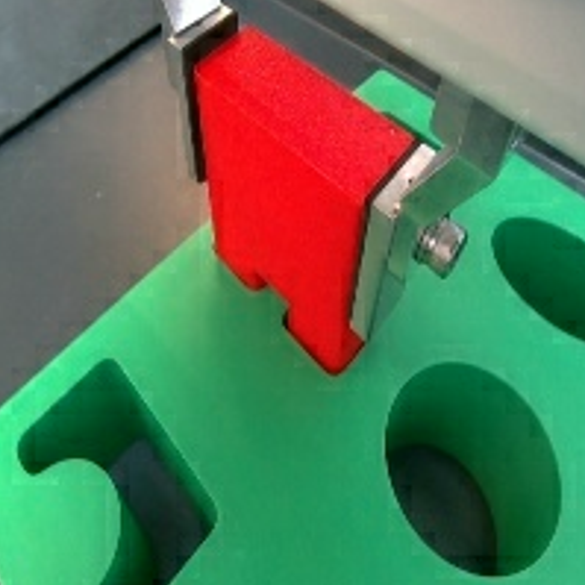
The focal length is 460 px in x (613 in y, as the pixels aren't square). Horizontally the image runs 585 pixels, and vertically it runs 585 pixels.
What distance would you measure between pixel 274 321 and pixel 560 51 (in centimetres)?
10.9

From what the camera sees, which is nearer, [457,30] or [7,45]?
[457,30]

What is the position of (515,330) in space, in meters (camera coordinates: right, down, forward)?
(0.077, 0.010, 0.163)

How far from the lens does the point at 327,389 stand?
5.85 inches

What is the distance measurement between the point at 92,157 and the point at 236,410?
19.4 centimetres

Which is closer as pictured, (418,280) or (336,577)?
(336,577)

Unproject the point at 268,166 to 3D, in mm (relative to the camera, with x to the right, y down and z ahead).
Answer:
(-6, -26, 125)

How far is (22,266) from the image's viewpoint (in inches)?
9.37

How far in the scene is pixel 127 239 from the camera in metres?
0.248

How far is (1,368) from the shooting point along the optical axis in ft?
0.683

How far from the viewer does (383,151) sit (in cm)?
11.5

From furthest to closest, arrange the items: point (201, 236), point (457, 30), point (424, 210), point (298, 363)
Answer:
point (201, 236)
point (298, 363)
point (424, 210)
point (457, 30)

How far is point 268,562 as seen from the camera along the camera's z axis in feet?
0.405

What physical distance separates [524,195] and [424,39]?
141mm

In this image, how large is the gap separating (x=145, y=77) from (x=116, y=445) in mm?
218

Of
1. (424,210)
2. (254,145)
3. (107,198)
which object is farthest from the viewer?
(107,198)

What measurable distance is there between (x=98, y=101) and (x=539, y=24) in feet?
0.990

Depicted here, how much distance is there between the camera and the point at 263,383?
0.150 metres

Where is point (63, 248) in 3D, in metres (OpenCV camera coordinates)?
(-0.126, -0.018, 0.245)

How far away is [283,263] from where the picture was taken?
142 mm

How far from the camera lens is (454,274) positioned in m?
0.174

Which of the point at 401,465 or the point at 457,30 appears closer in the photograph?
the point at 457,30

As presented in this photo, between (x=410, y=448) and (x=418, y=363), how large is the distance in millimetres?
45
